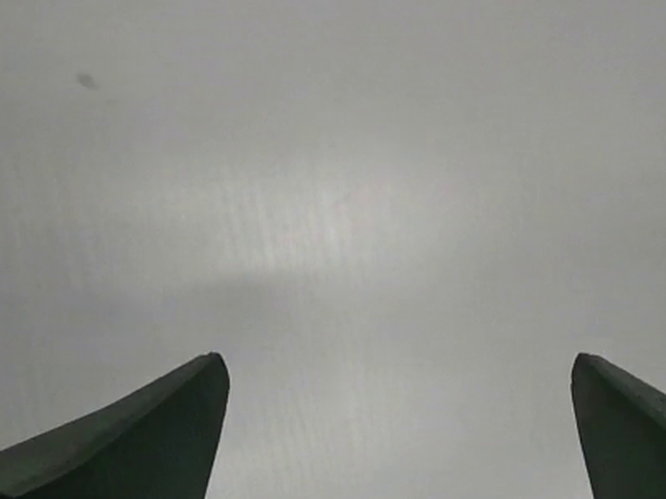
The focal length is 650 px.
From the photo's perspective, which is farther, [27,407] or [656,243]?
[656,243]

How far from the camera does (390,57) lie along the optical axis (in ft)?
0.87

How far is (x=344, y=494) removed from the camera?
274 millimetres

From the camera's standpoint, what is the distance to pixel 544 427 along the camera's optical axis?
30.8cm

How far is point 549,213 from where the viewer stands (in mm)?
297

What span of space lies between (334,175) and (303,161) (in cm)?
1.4

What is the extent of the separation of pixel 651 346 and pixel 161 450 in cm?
29.4

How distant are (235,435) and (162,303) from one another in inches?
2.38

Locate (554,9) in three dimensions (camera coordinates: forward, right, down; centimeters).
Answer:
(28.9, 9.9, -10.8)

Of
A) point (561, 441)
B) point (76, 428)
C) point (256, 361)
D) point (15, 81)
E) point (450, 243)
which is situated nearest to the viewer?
point (76, 428)

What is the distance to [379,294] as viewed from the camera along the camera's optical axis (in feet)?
0.89

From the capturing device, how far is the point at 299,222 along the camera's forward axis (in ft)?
0.85

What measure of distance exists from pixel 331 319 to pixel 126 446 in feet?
0.56

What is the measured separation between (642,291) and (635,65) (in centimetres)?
11.4

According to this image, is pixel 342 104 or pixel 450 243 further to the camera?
pixel 450 243

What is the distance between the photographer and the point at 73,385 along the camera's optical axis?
0.774ft

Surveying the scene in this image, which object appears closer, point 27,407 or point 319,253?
point 27,407

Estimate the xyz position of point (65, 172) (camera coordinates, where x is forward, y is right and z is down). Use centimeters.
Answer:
(23.1, -9.2, -2.6)

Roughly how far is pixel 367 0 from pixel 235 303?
0.13 meters

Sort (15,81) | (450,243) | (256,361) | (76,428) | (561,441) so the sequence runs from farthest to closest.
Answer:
(561,441) > (450,243) > (256,361) > (15,81) > (76,428)

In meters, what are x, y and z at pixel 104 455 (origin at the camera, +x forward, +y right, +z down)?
(0.092, -0.033, 0.029)

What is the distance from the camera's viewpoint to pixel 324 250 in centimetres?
26.3

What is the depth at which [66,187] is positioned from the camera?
0.23m
